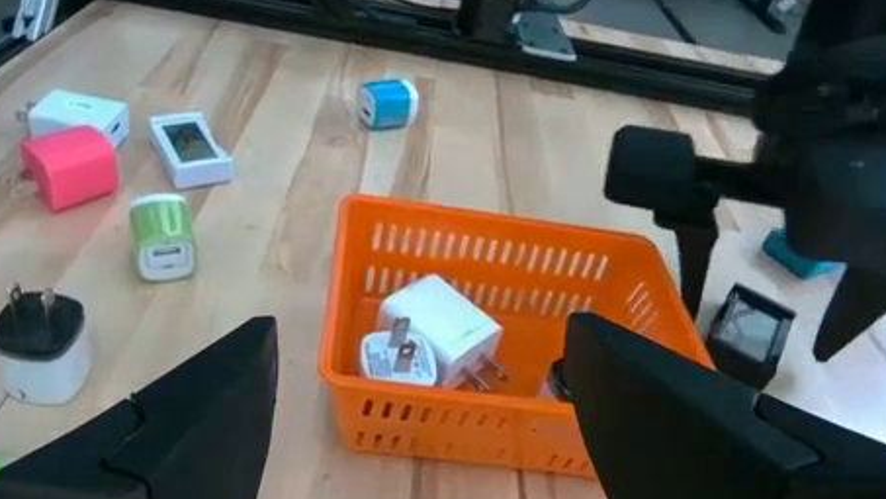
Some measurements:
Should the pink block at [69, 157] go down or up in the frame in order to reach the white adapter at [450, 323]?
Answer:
Down
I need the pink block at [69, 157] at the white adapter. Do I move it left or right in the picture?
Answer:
Right
